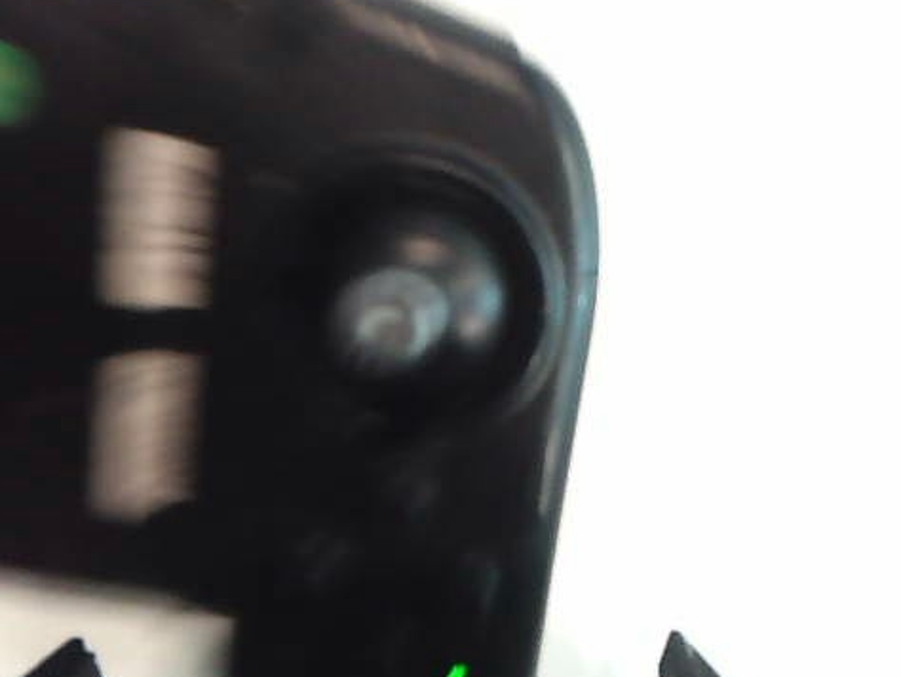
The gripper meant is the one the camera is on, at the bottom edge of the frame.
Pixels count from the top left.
In the wrist camera view, aligning the jaws with the remote control at (230, 362) takes a move of 18 mm to the left and 28 mm up.
Looking down the gripper's axis, the fingertips are behind the remote control at (230, 362) by 19 mm.
